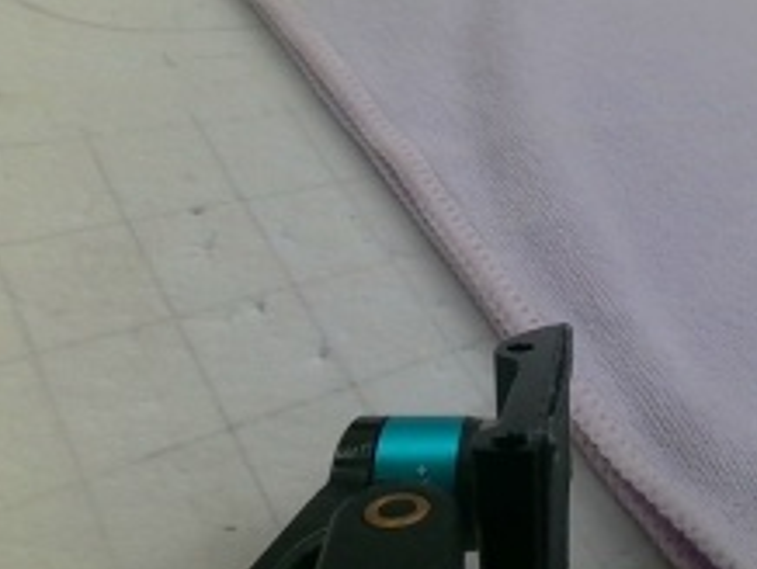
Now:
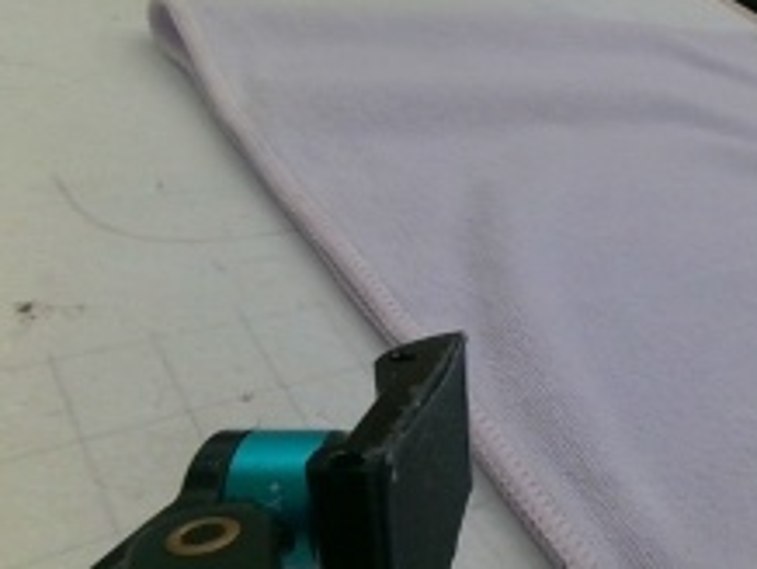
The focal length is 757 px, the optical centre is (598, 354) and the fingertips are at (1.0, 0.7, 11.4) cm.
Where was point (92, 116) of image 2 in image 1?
out of view
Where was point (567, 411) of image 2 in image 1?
[577, 241]
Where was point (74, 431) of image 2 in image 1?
out of view
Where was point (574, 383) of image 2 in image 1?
[587, 212]
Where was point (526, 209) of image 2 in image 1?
[536, 18]
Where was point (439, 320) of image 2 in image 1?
[428, 133]
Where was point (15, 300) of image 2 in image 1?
out of view
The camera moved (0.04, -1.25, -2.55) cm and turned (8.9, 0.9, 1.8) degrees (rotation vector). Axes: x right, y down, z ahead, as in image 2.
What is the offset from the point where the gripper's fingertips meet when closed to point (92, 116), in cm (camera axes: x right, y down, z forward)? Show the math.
Match in image 1: out of view, so can't triangulate
Estimated depth ≈ 22.5 cm
Right of the camera ≈ -15.2 cm
Down from the camera ≈ -7.2 cm
Offset = (right, down, depth) − fingertips = (-15.2, -7.2, 22.5) − (1.0, 0.7, 11.4) = (-16.2, -7.9, 11.1) cm
Between the fingers? no
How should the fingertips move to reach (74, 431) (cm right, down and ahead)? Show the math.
Match in image 1: out of view, so can't triangulate
Estimated depth ≈ 14.7 cm
Right of the camera = (x − centre x) × depth / focal length = (74 − 598) × 14.7 / 757 = -10.2 cm
Down from the camera = (y − centre y) × depth / focal length = (431 − 354) × 14.7 / 757 = 1.5 cm
Offset = (right, down, depth) − fingertips = (-10.2, 1.5, 14.7) − (1.0, 0.7, 11.4) = (-11.2, 0.8, 3.3) cm
Between the fingers? no
